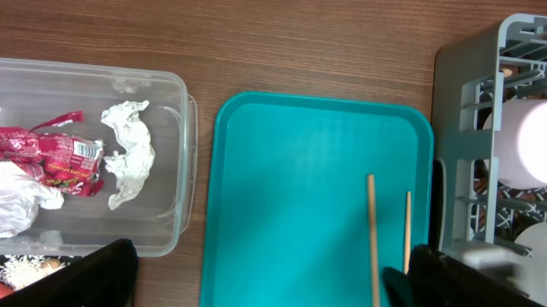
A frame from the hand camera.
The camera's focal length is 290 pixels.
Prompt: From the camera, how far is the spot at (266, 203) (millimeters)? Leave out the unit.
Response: 393

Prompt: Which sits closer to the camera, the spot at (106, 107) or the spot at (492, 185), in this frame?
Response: spot at (492, 185)

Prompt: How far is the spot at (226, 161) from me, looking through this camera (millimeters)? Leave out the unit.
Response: 390

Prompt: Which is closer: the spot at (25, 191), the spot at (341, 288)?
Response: spot at (25, 191)

